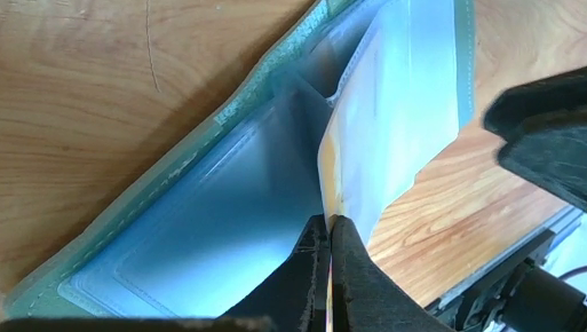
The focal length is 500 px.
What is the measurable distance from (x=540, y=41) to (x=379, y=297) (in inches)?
8.91

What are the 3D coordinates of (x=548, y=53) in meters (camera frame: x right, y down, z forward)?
(0.146, -0.065, 0.271)

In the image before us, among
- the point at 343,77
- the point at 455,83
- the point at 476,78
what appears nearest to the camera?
the point at 343,77

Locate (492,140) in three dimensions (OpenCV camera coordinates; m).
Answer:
(0.112, -0.014, 0.269)

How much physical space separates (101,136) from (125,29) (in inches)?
0.90

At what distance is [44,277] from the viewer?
0.352 feet

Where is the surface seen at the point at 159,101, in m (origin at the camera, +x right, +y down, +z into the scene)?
(-0.029, -0.014, 0.111)

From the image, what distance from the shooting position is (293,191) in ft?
0.480

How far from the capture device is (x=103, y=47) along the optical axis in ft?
0.320

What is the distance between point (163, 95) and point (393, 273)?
0.594 ft

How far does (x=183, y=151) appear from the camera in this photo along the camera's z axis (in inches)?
4.71

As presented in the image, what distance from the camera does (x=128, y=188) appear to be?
116 millimetres

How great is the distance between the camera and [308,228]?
0.427 feet

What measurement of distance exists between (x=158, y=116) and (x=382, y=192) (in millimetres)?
87

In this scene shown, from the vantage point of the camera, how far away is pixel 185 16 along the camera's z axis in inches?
4.18

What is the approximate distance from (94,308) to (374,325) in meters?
0.073

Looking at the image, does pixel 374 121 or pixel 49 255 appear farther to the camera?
pixel 374 121

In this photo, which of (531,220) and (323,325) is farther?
(531,220)

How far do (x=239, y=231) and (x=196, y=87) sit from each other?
44 millimetres

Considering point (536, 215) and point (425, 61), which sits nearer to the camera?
point (425, 61)

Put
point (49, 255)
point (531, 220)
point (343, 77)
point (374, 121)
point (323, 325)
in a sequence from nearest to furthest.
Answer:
1. point (323, 325)
2. point (49, 255)
3. point (343, 77)
4. point (374, 121)
5. point (531, 220)

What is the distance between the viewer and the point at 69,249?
0.110 m

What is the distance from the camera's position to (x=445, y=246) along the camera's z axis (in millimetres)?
296
